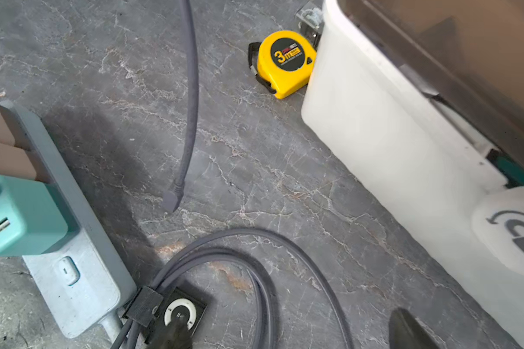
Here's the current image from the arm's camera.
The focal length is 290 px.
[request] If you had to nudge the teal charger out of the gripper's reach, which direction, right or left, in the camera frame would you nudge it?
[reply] left
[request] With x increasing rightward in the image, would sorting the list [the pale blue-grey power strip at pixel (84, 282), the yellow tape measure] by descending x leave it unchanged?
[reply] no
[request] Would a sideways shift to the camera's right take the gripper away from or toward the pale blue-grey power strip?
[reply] away from
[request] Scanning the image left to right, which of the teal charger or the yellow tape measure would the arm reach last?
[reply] the yellow tape measure
